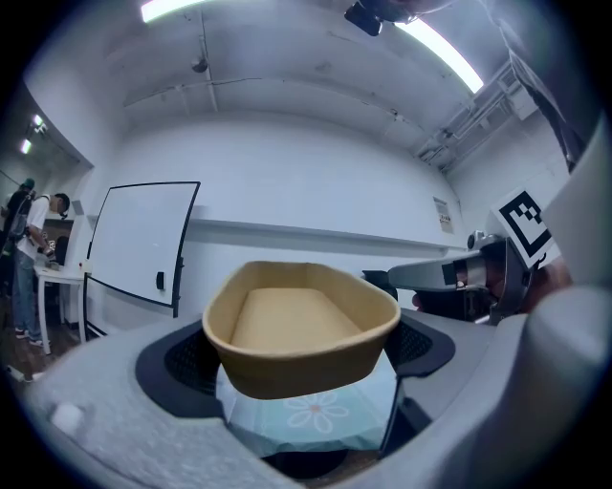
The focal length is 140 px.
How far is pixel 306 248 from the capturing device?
1285 millimetres

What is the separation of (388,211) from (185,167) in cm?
217.2

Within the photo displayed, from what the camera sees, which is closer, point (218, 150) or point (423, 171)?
point (218, 150)

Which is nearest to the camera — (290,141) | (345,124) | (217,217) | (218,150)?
(217,217)

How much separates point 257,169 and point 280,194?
35.5 centimetres

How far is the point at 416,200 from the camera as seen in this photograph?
1647 mm

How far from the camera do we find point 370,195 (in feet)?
4.742

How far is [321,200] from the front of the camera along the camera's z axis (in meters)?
1.288

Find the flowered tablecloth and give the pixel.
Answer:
(311, 420)

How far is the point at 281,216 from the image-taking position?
3.813 ft

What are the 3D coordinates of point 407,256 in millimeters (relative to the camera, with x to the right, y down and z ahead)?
(1220, 163, 1523)

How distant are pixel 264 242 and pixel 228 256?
1.097ft

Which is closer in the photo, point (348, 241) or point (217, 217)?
point (217, 217)

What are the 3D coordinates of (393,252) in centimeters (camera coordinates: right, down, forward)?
(98.4, 11.0, 148.4)

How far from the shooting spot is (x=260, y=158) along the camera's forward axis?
1274mm

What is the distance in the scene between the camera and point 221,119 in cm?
132.3

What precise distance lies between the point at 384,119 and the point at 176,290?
117.95 inches

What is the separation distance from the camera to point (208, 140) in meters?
1.208
